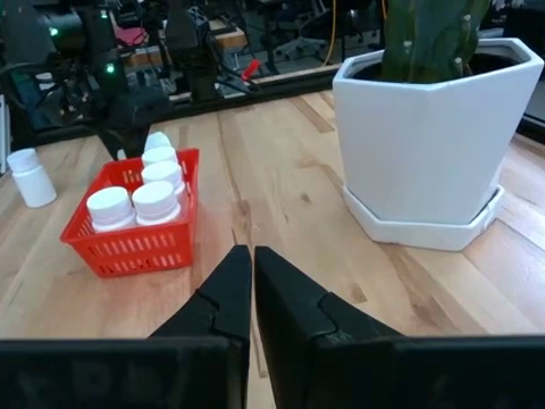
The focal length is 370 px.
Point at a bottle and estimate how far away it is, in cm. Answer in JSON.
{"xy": [30, 176], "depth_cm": 47.4}
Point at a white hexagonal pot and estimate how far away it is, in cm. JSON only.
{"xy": [426, 132], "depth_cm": 24.5}
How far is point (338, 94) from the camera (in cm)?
28.9
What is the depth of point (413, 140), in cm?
25.3
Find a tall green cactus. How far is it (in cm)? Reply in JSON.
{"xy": [432, 26], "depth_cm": 24.4}
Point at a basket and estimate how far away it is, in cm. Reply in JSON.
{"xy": [136, 250], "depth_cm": 31.5}
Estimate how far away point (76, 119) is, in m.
0.428
